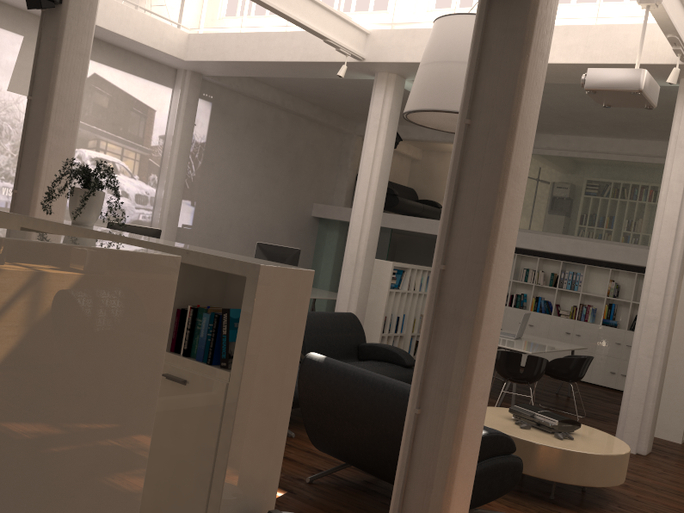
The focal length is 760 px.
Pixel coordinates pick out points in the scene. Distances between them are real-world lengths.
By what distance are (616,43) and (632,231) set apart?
758cm

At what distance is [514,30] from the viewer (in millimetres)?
4841

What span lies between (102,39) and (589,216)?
10939 millimetres

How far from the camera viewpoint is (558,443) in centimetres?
733

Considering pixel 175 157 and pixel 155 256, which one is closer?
pixel 155 256

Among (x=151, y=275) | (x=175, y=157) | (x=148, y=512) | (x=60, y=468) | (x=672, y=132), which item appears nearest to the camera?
(x=60, y=468)

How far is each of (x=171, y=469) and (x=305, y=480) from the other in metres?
2.32

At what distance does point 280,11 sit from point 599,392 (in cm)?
988

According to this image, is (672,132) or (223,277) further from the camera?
(672,132)

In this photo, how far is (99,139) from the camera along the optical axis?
1410cm

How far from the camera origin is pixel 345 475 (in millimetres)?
7026

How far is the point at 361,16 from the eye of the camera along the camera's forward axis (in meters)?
13.5

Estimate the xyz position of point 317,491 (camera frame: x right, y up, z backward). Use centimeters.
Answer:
(-21, -198, -643)

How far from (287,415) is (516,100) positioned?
2428mm

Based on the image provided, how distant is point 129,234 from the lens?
5345 mm

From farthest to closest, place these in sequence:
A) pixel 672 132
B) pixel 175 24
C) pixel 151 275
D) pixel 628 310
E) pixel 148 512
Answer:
pixel 628 310 > pixel 175 24 > pixel 672 132 > pixel 148 512 > pixel 151 275

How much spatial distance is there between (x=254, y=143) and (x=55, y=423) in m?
14.9

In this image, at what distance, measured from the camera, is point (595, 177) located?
1728cm

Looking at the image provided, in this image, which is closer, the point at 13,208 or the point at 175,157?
the point at 13,208

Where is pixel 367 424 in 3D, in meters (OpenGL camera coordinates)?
(0.20, -1.31, -5.97)

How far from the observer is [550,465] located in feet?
23.5

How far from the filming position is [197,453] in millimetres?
4421

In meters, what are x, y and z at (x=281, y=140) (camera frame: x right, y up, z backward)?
(-1.47, 2.83, -18.59)
